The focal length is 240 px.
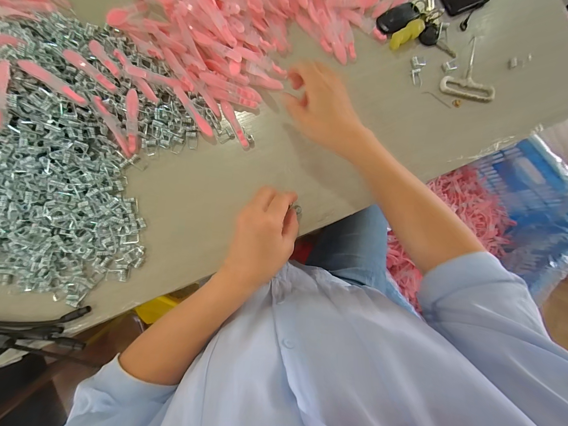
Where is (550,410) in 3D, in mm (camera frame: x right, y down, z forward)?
(181, 134, 162)

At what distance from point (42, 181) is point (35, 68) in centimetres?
13.5

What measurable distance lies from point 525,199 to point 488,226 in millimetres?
199

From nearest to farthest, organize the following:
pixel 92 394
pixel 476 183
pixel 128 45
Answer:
1. pixel 92 394
2. pixel 128 45
3. pixel 476 183

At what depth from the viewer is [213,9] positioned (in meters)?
0.314

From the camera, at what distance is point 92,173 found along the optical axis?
0.313 meters

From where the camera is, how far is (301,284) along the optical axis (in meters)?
0.371

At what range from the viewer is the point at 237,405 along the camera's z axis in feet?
0.606

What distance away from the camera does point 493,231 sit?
82.2cm

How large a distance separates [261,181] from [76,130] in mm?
246

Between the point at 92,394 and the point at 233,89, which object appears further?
the point at 233,89

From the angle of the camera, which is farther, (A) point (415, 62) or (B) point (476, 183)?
(B) point (476, 183)

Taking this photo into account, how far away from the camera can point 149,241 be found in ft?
1.062

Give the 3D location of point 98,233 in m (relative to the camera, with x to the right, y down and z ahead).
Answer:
(-0.240, 0.027, 0.309)

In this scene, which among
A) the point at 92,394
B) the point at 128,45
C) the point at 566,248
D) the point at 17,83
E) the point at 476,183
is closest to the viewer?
the point at 92,394

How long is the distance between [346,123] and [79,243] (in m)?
0.362

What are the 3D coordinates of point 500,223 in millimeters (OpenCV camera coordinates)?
(789, 39, 873)

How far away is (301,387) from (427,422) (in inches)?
3.66

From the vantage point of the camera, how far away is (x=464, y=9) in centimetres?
38.5

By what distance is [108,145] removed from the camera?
32.2 cm

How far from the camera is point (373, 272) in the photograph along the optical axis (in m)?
0.491

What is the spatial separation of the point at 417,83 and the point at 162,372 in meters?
0.496
